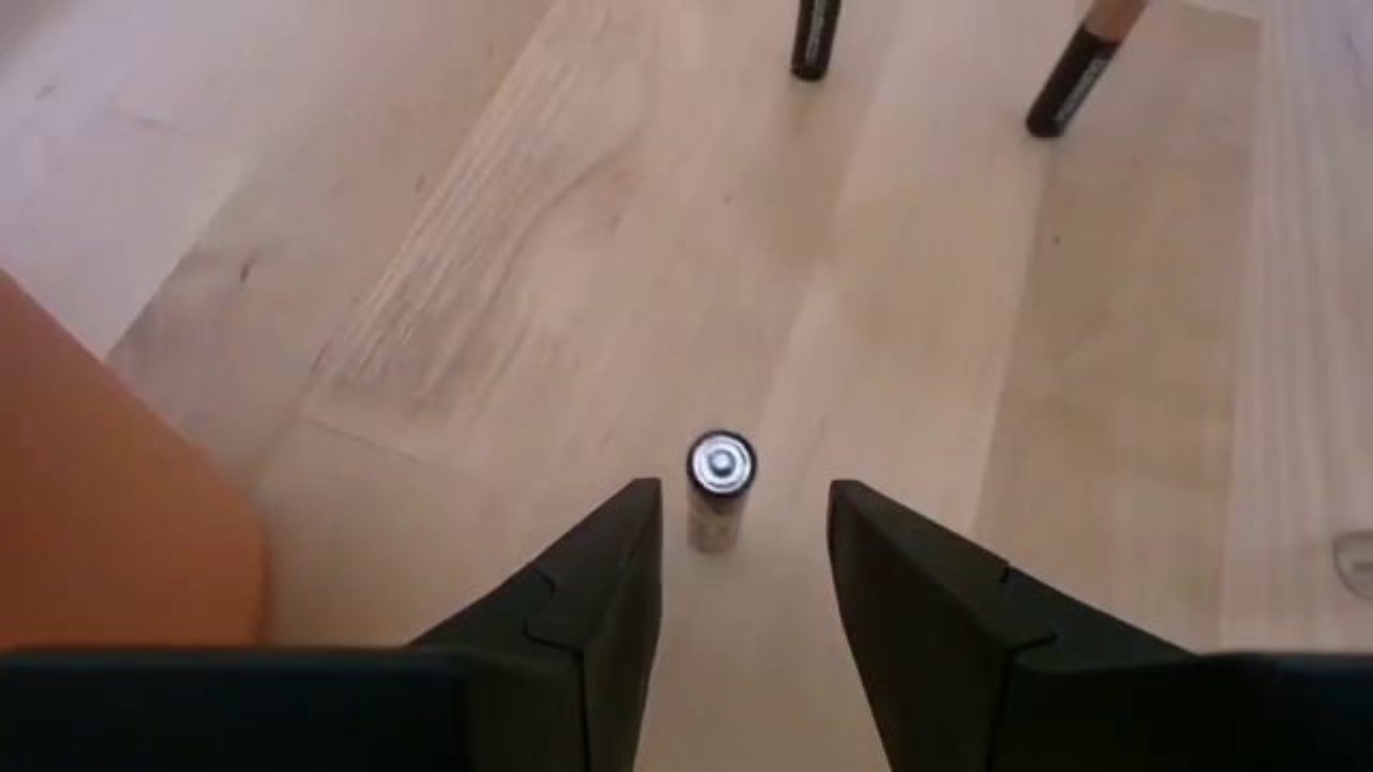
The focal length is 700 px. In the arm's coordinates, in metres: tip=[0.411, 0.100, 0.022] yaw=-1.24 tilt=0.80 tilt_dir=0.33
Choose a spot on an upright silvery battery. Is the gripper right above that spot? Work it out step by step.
Upright silvery battery: pixel (719, 492)
Going straight down, the gripper lands at: (756, 514)
Error right in the image: about -0.006 m
Error up in the image: about 0.000 m
Image right, in the arm's axes = (cos(yaw), sin(yaw)) = (cos(-1.24), sin(-1.24)) = (0.325, -0.946)
Image up, in the arm's axes = (-sin(yaw), cos(yaw)) = (0.946, 0.325)
Move = error right * image right + error up * image up = -0.006 * (0.325, -0.946) + 0.000 * (0.946, 0.325) = (-0.002, 0.006) m
Goal = tip + move = (0.411, 0.100) + (-0.002, 0.006) = (0.409, 0.106) m
Distance to move = sqrt((-0.002)^2 + 0.006^2) = 0.006 m
Lined up (within 0.02 m)? 0.006 < 0.02, so yes
